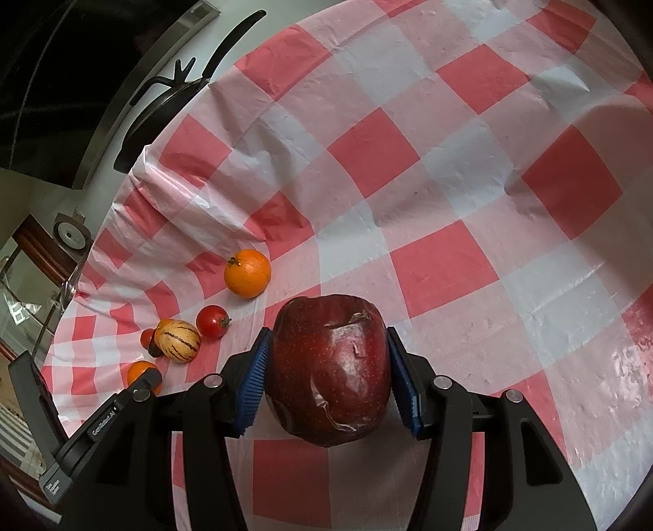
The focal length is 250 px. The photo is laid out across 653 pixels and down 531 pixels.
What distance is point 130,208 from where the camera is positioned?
0.205 m

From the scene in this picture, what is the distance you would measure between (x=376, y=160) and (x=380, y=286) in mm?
98

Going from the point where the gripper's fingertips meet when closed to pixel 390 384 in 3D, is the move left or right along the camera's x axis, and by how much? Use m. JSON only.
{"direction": "right", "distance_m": 0.024}

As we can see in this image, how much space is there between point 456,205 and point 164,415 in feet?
0.641

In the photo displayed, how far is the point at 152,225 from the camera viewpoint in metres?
0.222

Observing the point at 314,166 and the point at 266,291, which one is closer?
the point at 314,166

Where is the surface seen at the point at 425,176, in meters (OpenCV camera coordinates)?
(0.071, -0.069, 0.164)

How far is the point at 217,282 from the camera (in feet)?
0.927

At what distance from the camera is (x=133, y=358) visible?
0.304m

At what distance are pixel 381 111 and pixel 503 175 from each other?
0.331 ft

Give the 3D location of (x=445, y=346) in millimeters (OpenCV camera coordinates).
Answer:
(59, 37, 111)

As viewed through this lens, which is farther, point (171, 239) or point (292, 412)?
point (171, 239)

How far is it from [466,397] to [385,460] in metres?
0.060

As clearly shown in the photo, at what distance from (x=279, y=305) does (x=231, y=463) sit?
132 millimetres

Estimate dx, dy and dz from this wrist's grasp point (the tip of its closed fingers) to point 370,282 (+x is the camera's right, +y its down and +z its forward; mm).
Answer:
(27, -29, 36)

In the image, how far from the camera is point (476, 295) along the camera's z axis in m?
0.117

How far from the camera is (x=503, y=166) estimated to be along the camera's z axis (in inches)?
5.08

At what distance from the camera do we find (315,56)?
13.1 centimetres

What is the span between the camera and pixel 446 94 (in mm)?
135

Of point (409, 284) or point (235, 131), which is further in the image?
point (235, 131)

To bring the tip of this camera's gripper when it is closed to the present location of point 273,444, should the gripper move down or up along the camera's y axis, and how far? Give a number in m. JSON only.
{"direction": "down", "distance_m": 0.068}

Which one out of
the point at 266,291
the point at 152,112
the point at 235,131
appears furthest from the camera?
the point at 152,112

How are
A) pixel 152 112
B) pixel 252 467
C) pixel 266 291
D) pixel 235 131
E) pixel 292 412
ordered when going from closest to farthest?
pixel 292 412 < pixel 252 467 < pixel 235 131 < pixel 266 291 < pixel 152 112

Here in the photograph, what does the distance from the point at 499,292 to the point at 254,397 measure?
0.124 metres

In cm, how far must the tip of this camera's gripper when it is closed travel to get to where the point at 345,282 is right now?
5.7

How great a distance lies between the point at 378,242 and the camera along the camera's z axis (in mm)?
183

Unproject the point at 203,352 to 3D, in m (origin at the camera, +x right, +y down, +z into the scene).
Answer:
(-0.125, 0.082, 0.224)
